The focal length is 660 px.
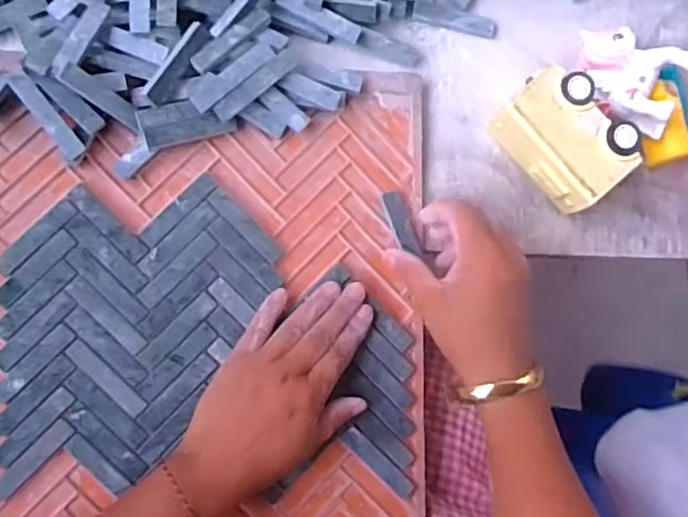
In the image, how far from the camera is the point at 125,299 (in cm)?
44.8

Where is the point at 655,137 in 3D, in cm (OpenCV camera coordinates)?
(23.2, -9.0, 50.3)

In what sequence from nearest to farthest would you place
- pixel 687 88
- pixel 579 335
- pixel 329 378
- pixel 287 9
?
pixel 329 378 → pixel 287 9 → pixel 687 88 → pixel 579 335

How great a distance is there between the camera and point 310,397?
42.5 centimetres

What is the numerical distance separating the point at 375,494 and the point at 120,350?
8.13 inches

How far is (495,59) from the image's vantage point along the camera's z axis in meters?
0.52

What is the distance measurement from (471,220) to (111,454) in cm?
28.5

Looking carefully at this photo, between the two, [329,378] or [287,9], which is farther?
[287,9]

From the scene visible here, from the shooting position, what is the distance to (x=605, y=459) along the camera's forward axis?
1.685 ft

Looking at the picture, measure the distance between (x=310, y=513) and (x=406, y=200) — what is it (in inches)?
9.26

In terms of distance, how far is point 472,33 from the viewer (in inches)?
20.57

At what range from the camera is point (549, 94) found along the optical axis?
463 millimetres

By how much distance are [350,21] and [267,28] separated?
62mm

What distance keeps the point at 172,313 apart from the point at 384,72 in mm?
237

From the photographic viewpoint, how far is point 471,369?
16.54 inches

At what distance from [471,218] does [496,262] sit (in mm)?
35

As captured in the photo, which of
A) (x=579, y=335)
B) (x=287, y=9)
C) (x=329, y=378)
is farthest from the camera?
(x=579, y=335)

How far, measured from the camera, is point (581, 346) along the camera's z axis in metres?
1.01

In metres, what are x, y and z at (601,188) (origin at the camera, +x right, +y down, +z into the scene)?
(0.177, -0.048, 0.461)

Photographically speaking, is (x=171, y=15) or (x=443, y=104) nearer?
(x=171, y=15)

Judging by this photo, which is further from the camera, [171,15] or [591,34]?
[591,34]

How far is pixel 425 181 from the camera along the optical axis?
503 millimetres

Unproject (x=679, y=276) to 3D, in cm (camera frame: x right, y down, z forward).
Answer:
(52.0, 2.9, 103.5)
